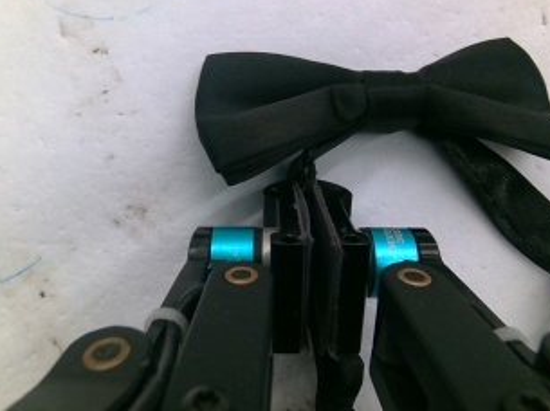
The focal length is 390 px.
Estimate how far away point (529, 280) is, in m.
0.110
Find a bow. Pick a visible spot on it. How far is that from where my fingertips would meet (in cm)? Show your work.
Where the fingertips would meet: pixel (298, 220), depth: about 11.4 cm
Bow: pixel (282, 105), depth: about 10.2 cm
Forward = object depth - fingertip depth = 10.2 - 11.4 = -1.2 cm
Right of the fingertips: about -0.5 cm
Down from the fingertips: about -3.1 cm
Total distance = sqrt(forward^2 + right^2 + down^2) = sqrt((-1.2)^2 + (-0.5)^2 + (-3.1)^2) = 3.4 cm
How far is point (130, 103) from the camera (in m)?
0.121
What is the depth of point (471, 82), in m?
0.109
